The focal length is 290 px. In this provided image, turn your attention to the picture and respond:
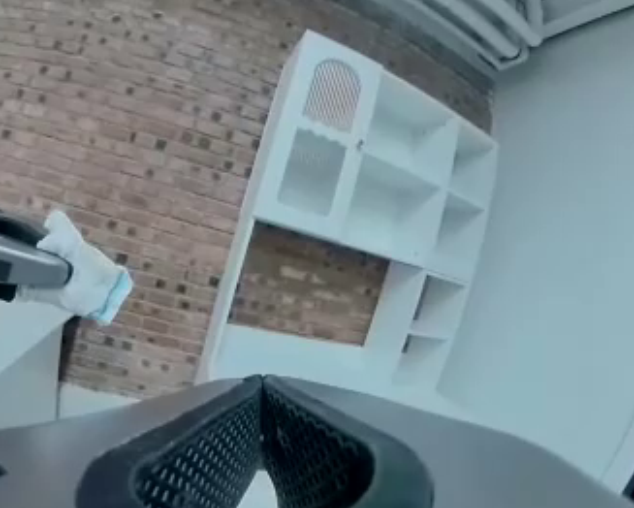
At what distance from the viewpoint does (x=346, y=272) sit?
1378 mm

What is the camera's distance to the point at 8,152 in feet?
2.347

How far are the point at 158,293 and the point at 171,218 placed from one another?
31.2 centimetres

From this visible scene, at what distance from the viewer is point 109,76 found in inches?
33.19

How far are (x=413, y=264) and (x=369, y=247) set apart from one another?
24.1cm

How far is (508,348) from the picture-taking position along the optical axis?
4.229 feet

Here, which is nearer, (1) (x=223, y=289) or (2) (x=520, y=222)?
(1) (x=223, y=289)

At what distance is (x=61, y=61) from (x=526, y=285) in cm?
226.1

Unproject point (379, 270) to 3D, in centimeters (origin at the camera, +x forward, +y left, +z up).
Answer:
(145.1, -30.6, -8.2)

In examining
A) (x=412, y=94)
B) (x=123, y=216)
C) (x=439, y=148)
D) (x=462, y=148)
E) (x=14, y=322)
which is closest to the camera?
(x=14, y=322)

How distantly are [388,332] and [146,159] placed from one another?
3.991 ft

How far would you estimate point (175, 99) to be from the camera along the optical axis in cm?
96.9

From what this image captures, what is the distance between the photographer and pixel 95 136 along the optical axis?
86.5cm

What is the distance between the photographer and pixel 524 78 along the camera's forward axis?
1451mm

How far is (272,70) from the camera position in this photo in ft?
3.626

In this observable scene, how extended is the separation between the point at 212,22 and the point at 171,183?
0.722m

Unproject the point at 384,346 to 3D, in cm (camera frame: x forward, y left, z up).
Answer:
(124.6, -29.6, -39.5)

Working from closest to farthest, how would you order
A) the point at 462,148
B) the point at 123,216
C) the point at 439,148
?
the point at 123,216
the point at 439,148
the point at 462,148

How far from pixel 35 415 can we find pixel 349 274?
1379 millimetres

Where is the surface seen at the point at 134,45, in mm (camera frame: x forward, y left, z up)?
(859, 700, 836)

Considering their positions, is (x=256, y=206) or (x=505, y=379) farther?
(x=505, y=379)

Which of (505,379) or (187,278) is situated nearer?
(187,278)

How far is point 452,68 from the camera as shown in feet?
4.961
